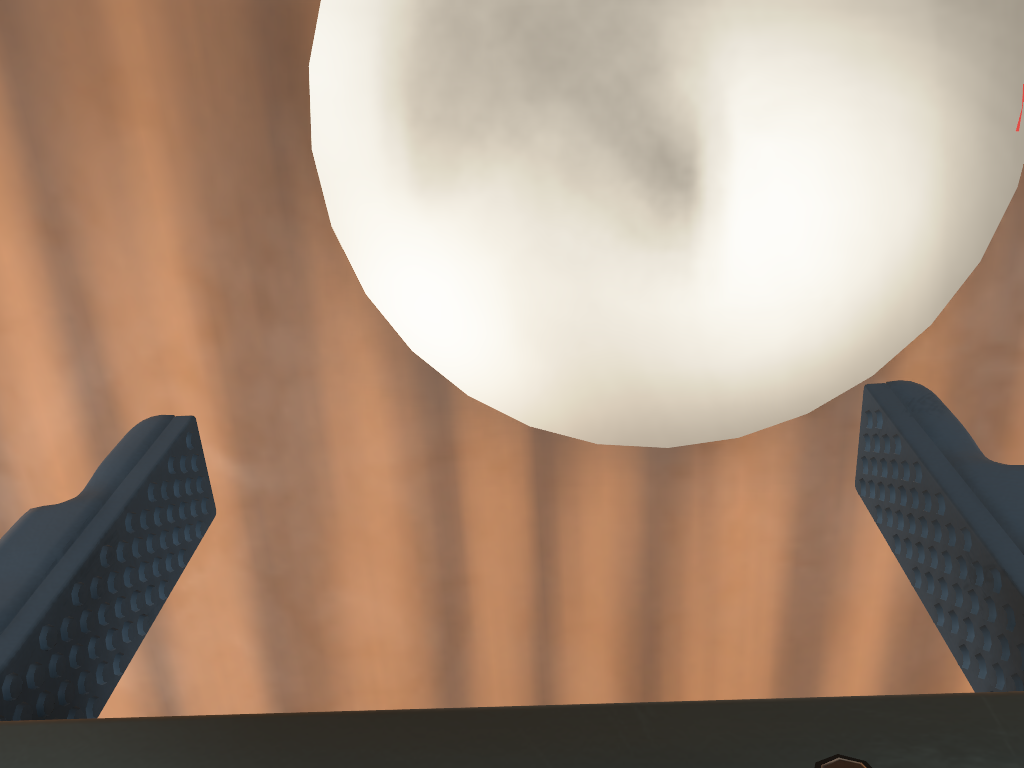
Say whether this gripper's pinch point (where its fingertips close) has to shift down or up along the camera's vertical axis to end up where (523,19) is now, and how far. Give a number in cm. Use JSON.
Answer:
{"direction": "up", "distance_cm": 8.7}

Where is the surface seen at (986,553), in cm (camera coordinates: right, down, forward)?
(5.6, 2.0, 11.3)

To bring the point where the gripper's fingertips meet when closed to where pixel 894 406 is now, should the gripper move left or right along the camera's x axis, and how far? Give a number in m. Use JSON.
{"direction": "right", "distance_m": 0.056}

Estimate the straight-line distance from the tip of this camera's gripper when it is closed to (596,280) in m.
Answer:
0.069

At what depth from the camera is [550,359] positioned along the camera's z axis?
22.9 centimetres

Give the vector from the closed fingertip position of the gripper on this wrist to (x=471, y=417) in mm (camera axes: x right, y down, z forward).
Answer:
(-14, -2, 112)

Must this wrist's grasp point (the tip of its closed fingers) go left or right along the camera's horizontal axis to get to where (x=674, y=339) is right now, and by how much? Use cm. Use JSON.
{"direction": "right", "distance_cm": 3.6}

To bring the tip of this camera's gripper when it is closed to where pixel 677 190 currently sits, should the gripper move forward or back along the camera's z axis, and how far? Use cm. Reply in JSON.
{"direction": "forward", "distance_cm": 4.8}

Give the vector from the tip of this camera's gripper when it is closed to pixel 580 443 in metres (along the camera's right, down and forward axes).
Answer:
(0.017, 0.006, 0.114)

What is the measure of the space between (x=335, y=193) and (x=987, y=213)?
0.148m

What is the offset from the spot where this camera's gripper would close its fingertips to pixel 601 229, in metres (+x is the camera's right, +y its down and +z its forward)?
(0.018, -0.046, 0.052)

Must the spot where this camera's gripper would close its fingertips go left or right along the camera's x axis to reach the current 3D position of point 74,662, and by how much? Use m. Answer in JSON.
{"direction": "left", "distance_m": 0.057}

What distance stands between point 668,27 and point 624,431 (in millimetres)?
96

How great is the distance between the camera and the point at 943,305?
0.227m

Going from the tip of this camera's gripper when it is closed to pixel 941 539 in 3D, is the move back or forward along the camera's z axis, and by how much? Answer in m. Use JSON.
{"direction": "back", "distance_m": 0.037}

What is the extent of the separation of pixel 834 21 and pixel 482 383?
0.112 metres

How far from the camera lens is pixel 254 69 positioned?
0.237 metres

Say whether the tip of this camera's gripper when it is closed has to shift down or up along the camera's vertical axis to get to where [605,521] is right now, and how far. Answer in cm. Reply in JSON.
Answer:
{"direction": "down", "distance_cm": 3.0}

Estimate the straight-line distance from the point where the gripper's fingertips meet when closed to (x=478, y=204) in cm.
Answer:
7.2

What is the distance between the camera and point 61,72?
239mm
